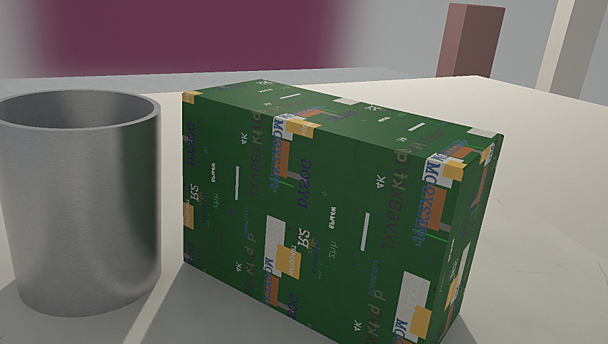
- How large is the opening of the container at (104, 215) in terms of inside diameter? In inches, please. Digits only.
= 3
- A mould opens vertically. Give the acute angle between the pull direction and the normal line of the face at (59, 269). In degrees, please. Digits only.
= 89
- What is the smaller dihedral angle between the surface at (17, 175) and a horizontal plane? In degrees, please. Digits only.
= 89
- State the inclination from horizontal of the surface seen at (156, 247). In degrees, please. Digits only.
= 89
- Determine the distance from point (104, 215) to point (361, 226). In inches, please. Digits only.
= 5
